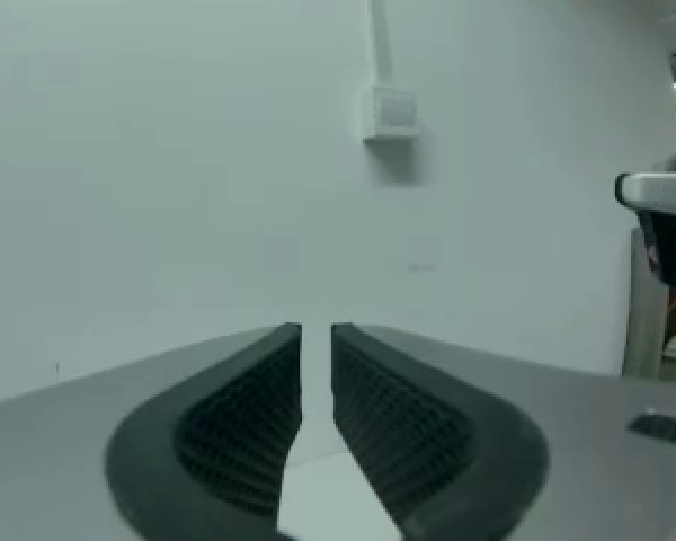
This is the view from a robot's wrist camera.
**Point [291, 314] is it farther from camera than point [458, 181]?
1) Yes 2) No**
2)

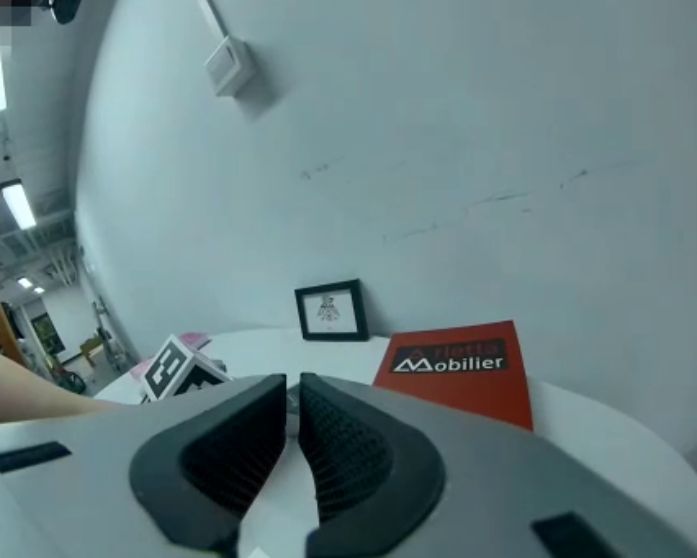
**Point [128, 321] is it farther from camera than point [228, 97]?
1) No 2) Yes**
2)

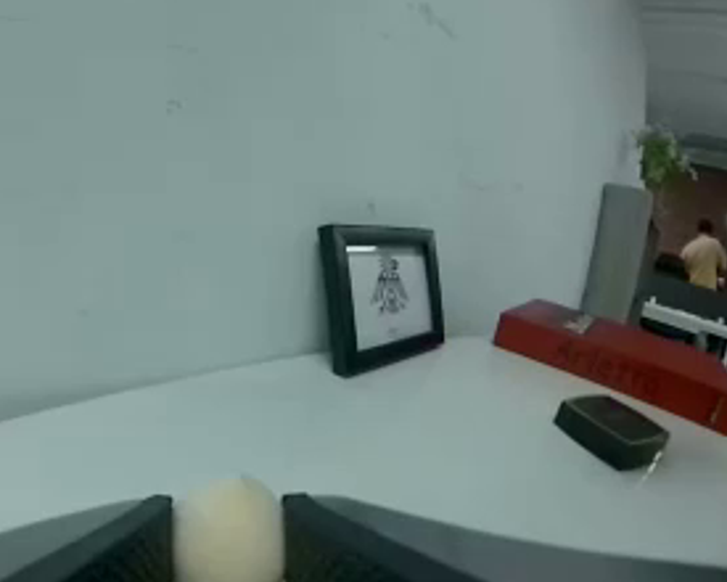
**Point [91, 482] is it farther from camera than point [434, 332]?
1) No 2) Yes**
1)

